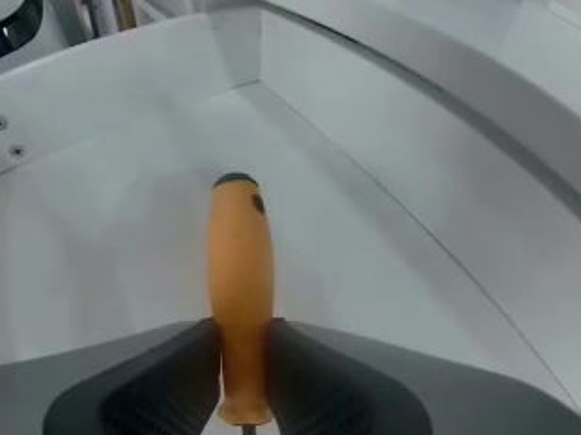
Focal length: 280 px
The orange handle near 238,239 has a width of 25 millimetres.
Measured from the camera, the orange handle near 238,239 is 109 millimetres away.
